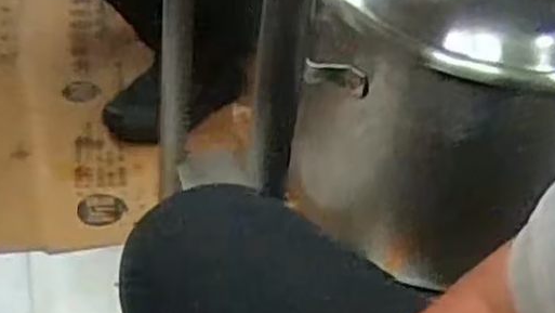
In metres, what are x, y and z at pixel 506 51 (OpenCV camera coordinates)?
(0.222, -0.102, 0.787)

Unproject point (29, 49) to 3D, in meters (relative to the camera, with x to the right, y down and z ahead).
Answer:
(-0.472, -0.204, 1.472)

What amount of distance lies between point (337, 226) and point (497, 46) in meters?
0.28

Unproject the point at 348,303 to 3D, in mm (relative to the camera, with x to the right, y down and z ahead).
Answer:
(44, 91, 492)

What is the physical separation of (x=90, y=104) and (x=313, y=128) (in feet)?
2.32

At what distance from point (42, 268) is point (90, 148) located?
241 mm

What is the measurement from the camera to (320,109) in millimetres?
862

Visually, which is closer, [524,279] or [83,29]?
[524,279]

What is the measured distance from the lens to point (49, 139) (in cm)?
121.7

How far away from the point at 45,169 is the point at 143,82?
236mm

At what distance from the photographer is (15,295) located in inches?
40.75

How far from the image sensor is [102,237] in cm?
114.6

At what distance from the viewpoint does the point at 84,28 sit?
5.121 feet

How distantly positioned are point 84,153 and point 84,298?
259 mm

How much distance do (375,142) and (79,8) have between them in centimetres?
90.6

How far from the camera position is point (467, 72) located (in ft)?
2.49

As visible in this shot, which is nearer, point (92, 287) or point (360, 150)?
point (360, 150)

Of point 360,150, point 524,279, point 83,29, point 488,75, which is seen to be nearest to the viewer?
point 524,279

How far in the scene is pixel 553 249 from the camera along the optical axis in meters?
0.35

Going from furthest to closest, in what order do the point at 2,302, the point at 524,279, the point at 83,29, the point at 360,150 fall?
the point at 83,29 → the point at 2,302 → the point at 360,150 → the point at 524,279

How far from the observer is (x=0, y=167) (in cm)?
116.6

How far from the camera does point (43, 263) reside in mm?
1052

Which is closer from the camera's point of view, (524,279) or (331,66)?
(524,279)
